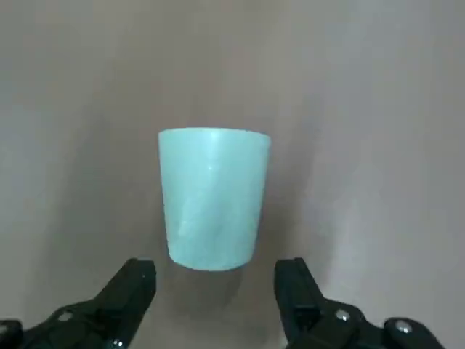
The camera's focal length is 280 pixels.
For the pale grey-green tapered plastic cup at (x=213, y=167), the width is 60 mm.
